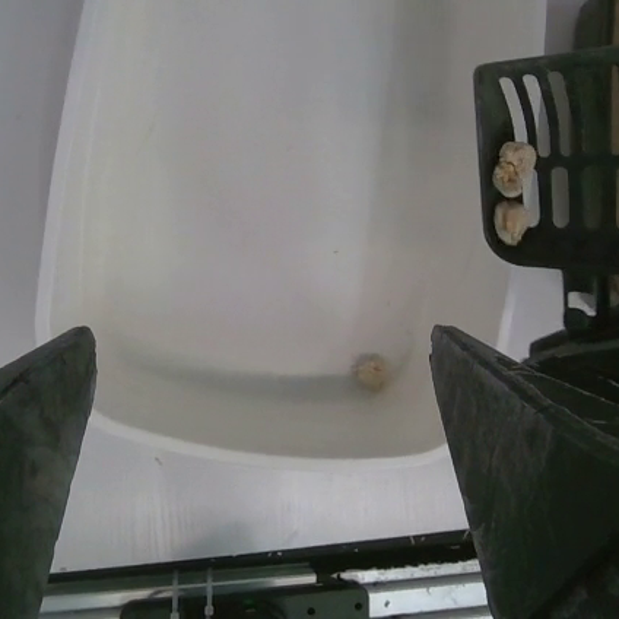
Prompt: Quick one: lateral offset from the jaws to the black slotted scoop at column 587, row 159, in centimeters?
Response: Right by 16.2 cm

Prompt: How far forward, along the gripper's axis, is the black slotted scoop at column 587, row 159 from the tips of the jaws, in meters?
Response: ~0.141 m

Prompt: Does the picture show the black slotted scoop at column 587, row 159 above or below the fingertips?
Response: Above

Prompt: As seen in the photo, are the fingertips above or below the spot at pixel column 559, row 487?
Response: Above

